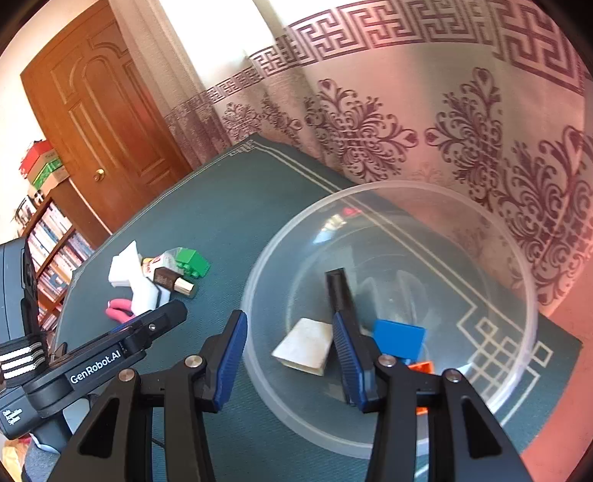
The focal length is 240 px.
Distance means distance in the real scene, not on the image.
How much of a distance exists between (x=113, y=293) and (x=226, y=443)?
1.168ft

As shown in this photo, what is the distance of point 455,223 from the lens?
180mm

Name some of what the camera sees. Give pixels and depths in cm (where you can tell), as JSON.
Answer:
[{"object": "clear plastic bowl", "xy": [409, 184]}, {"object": "orange brick", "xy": [422, 367]}, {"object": "blue brick", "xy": [399, 338], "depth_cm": 11.6}, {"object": "wooden door", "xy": [102, 120]}, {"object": "white block", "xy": [305, 346], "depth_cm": 14.0}, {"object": "bookshelf", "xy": [52, 239]}]

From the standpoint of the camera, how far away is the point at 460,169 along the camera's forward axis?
0.607 ft

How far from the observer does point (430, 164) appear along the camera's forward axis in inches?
8.15

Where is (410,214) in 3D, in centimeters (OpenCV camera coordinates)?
(11.4, -2.8, 21.6)

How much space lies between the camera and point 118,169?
1046 mm

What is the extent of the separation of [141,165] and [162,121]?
287 mm

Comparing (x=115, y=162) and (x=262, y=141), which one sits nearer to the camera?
(x=262, y=141)

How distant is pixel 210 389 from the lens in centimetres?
6.1

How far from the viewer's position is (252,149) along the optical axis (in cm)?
54.4

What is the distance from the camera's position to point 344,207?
8.98 inches

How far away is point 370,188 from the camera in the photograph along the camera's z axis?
0.720 ft

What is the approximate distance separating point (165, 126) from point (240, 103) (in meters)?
0.840

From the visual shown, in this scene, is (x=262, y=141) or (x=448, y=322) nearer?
(x=448, y=322)

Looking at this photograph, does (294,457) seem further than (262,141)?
No

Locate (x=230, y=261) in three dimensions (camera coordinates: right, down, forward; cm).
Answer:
(-7.8, 2.4, 27.0)

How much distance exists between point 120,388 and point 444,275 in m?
0.221
